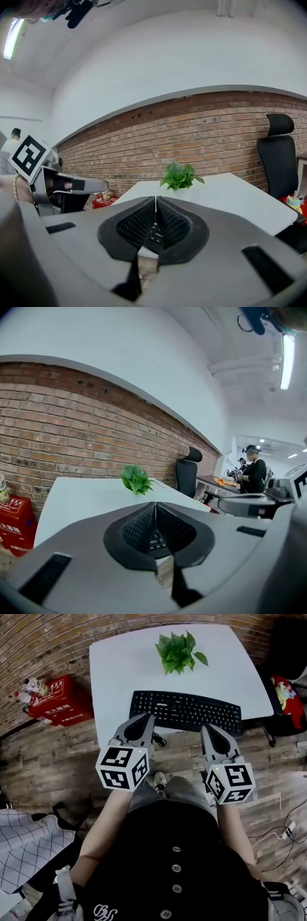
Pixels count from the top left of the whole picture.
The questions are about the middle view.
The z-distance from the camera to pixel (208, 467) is 1.992 meters.
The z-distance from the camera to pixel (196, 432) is 1.156 meters.
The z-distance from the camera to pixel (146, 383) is 0.521 meters.
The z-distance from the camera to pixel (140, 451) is 0.769 meters.
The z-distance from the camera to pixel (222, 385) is 1.475 meters.
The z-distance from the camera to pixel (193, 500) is 0.556 meters.
